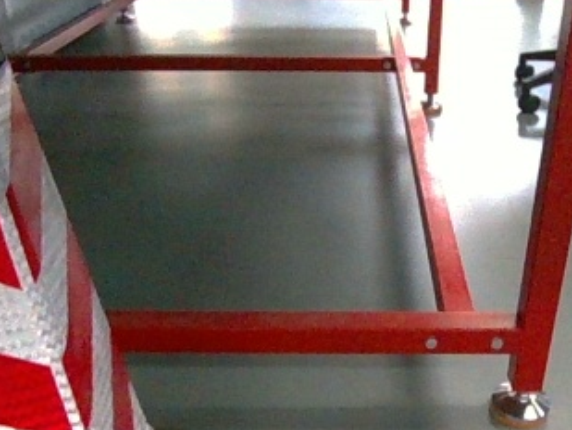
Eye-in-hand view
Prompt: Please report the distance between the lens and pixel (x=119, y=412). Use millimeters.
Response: 687 millimeters

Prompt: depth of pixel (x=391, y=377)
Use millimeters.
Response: 1034 millimeters

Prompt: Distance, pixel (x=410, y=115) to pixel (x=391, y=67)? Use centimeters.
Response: 64.6 centimeters

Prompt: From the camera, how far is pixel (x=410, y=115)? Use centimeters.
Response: 164.9 centimeters

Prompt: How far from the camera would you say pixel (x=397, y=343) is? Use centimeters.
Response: 89.4 centimeters

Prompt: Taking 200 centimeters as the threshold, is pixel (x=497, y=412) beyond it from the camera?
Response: no

